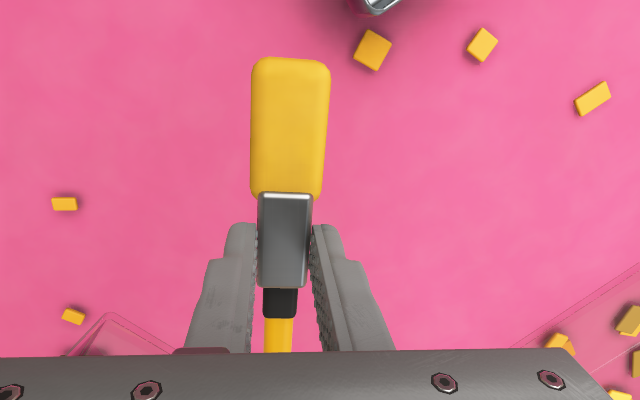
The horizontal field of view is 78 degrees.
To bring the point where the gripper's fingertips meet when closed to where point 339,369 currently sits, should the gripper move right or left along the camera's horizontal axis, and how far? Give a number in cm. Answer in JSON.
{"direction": "right", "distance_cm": 1.9}

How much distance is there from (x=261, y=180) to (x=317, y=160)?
23 mm

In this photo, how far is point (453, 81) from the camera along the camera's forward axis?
14.36 inches

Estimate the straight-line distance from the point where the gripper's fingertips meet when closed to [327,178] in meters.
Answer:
0.231

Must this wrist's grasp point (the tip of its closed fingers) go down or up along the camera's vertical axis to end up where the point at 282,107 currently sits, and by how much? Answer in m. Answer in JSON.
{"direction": "up", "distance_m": 0.051}

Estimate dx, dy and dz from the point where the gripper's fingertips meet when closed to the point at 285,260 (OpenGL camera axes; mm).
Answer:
(1, -6, 0)

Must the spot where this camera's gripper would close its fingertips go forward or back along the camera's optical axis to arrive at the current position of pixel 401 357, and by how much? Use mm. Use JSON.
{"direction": "back", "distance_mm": 87}

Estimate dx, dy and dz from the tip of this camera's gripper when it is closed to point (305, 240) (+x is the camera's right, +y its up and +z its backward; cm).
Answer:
(0.9, 0.2, 0.2)

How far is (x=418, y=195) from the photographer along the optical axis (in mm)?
406

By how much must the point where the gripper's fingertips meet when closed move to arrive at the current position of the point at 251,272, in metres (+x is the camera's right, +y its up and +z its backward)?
(-0.006, -0.004, 0.039)

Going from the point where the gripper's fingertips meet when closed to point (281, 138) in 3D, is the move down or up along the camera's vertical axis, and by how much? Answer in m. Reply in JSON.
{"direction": "up", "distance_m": 0.041}

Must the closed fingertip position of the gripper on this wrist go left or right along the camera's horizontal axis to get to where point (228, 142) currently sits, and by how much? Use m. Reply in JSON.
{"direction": "left", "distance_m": 0.070}

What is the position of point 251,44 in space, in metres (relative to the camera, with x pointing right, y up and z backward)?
(-0.058, 0.132, -0.334)

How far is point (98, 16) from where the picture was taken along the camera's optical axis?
1.032 feet

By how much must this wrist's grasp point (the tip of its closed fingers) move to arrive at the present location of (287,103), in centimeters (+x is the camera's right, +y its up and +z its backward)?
(0.4, 5.3, 2.2)

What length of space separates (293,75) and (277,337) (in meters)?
0.122

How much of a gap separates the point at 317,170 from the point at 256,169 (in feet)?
0.076

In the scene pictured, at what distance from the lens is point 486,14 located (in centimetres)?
34.5

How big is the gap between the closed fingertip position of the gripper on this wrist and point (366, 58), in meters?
0.234

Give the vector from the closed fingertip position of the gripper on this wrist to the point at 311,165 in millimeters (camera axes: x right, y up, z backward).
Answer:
(12, 32, 13)
